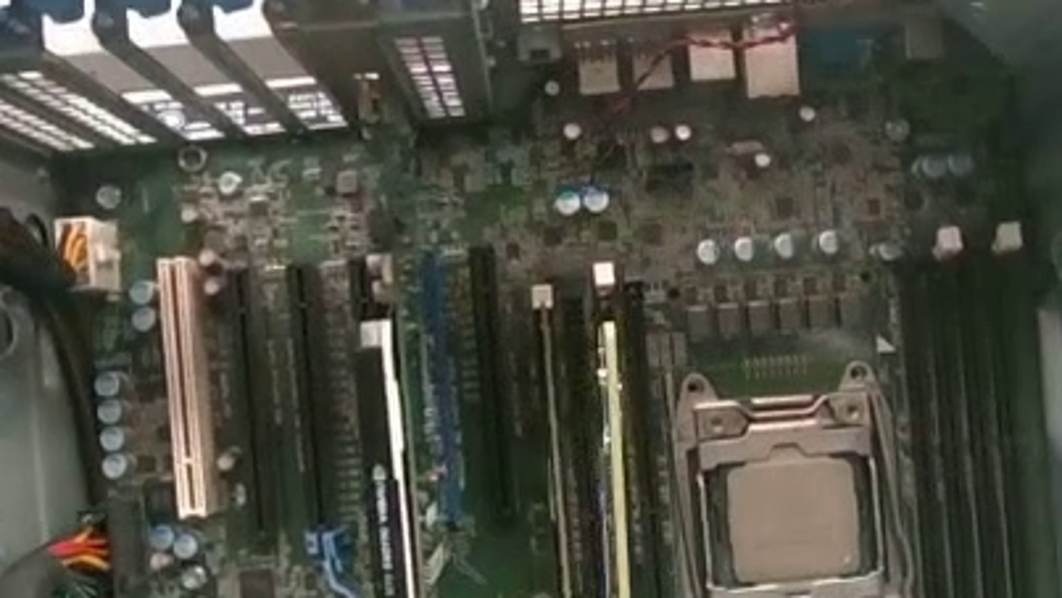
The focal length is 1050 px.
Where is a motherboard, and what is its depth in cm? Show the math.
Location: (707, 320)
Edge pixels: (149, 522), (1039, 442)
Size in pixels = √((1039 - 149)² + (522 - 442)²) = 894 px
Actual size ≈ 30.3 cm
Depth = focal length × actual size / size in pixels = 1050 × 30.3 / 894 = 35.6 cm
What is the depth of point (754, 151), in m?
0.353
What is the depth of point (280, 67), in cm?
28.1
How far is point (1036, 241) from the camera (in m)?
0.353
